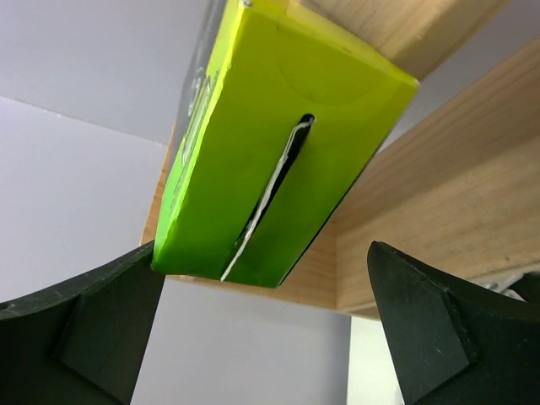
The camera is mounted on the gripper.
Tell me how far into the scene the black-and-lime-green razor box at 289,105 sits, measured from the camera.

3.5 inches

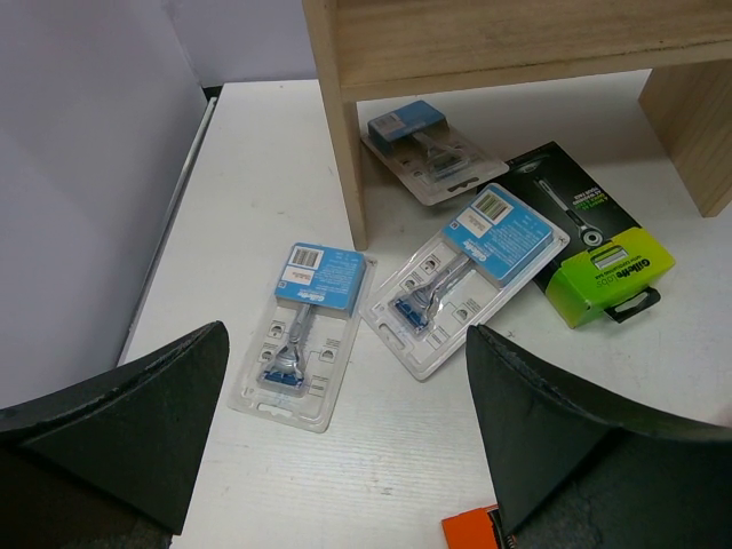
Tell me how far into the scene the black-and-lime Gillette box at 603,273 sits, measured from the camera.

16.1 inches

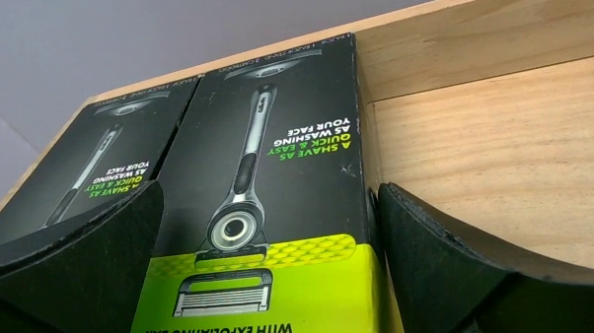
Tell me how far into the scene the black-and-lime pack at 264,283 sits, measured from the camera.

4.6 inches

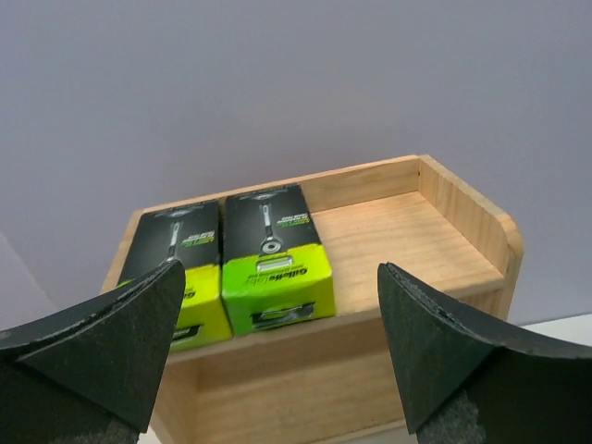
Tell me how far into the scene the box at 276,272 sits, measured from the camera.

12.9 inches

